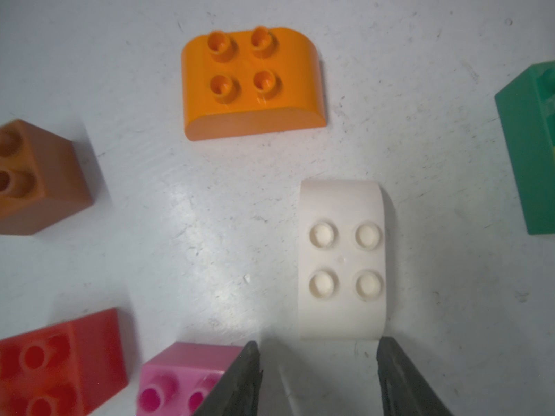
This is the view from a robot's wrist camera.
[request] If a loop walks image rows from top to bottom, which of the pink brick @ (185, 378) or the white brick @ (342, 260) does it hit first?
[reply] the white brick
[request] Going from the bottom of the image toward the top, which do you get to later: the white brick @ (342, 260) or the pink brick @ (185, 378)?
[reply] the white brick
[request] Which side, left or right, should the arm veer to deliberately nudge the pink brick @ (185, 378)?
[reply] left
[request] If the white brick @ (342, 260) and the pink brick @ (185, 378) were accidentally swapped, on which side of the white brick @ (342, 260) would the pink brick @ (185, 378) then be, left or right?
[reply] right
